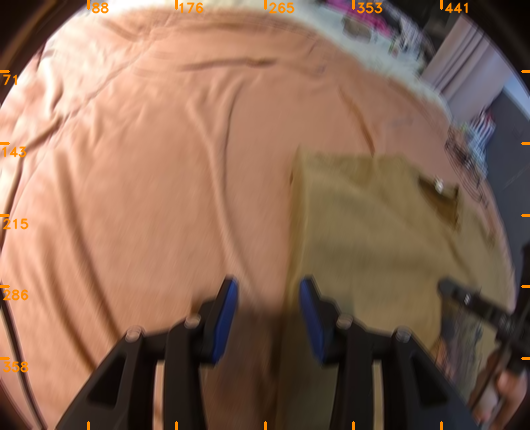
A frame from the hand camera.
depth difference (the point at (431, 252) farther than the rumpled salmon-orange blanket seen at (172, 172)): 3.0 centimeters
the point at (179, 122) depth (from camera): 16.5 centimeters
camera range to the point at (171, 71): 20.8 centimeters
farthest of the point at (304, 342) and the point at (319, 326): the point at (304, 342)
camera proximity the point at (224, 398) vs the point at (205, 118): the point at (224, 398)
